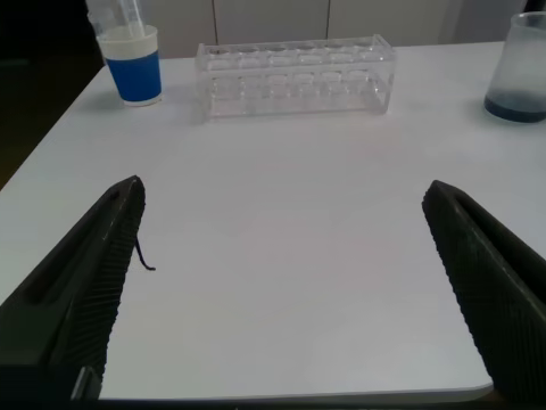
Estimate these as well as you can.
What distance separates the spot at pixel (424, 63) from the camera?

0.599 meters

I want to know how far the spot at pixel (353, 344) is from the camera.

0.238 meters

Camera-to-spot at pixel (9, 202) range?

0.349 meters

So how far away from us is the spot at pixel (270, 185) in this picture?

0.366 meters

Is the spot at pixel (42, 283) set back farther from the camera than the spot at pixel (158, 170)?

no

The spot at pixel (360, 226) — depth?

0.320 meters

